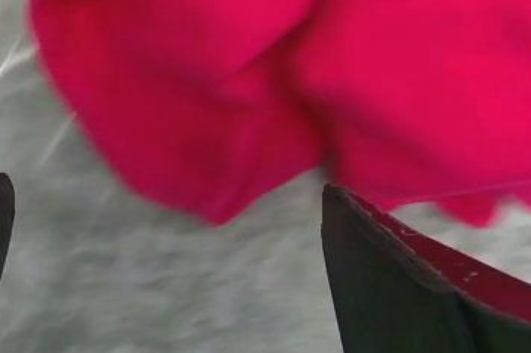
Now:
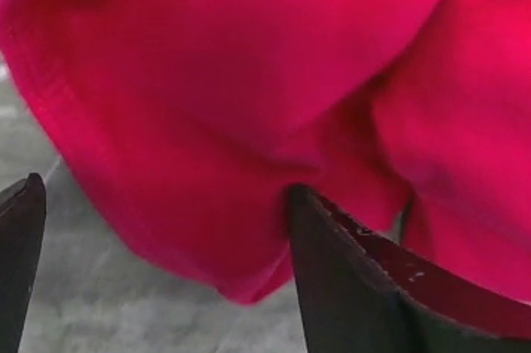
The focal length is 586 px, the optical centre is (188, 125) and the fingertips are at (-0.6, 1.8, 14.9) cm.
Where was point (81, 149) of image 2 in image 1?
[88, 106]
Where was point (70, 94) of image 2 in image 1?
[80, 63]
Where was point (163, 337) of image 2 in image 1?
[153, 262]
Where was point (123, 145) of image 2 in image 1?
[120, 97]
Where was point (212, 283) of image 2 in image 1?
[189, 208]
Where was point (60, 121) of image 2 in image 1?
[73, 84]
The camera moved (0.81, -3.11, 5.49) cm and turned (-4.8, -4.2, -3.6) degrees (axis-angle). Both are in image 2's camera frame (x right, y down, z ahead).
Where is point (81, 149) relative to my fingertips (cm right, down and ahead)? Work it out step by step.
Match in image 1: (88, 106)
Lens distortion: small
Corrected for the turn = (88, 106) rotated by (4.8, 4.2, 3.6) degrees = (134, 52)
Shift in y = 52 − 149 = -97 px
Pixels from centre = 52 − 125 = -73 px
Depth = (focal length × move down − pixels from centre × move ahead) ÷ shift = (586 × (-3.11) − (-73) × 5.49) ÷ (-97) = (-1822.46 − (-400.77)) ÷ (-97) = -1421.69 ÷ (-97) = 14.7 cm
Right of the camera = (x − centre x) × depth ÷ focal length = (81 − 188) × 14.7 ÷ 586 = -2.7 cm
Down from the camera = (y − centre y) × depth ÷ focal length = (149 − 125) × 14.7 ÷ 586 = 0.6 cm
From the fingertips = (right, down, depth) − fingertips = (-2.7, 0.6, 14.7) − (-0.6, 1.8, 14.9) = (-2.1, -1.2, -0.2) cm
Between the fingers? maybe
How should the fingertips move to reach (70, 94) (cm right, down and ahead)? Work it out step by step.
Match in image 1: (80, 63)
Lens distortion: small
Corrected for the turn = (80, 63) rotated by (4.8, 4.2, 3.6) degrees = (128, 8)
Shift in y = 8 − 94 = -86 px
Pixels from centre = 8 − 125 = -117 px
Depth = (focal length × move down − pixels from centre × move ahead) ÷ shift = (586 × (-3.11) − (-117) × 5.49) ÷ (-86) = (-1822.46 − (-642.33)) ÷ (-86) = -1180.13 ÷ (-86) = 13.7 cm
Right of the camera = (x − centre x) × depth ÷ focal length = (70 − 188) × 13.7 ÷ 586 = -2.8 cm
Down from the camera = (y − centre y) × depth ÷ focal length = (94 − 125) × 13.7 ÷ 586 = -0.7 cm
From the fingertips = (right, down, depth) − fingertips = (-2.8, -0.7, 13.7) − (-0.6, 1.8, 14.9) = (-2.2, -2.5, -1.2) cm
Between the fingers? no
